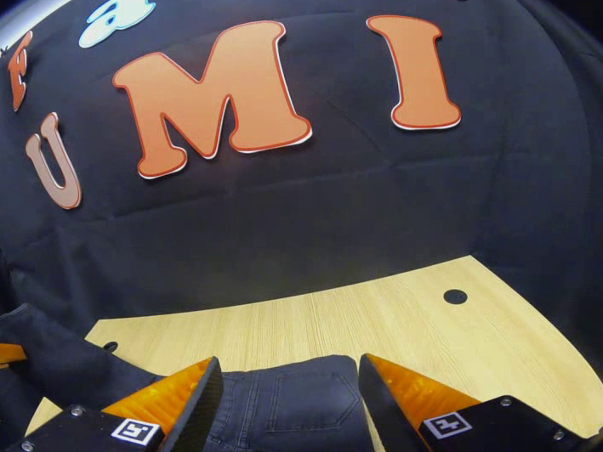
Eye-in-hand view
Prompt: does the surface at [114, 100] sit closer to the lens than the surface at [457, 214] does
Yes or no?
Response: yes

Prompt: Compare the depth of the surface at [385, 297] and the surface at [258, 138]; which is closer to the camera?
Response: the surface at [258, 138]

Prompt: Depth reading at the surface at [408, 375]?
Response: about 109 mm

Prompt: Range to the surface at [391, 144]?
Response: about 499 mm

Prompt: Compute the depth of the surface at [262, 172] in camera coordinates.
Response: about 517 mm

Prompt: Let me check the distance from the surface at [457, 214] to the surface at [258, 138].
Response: about 488 mm

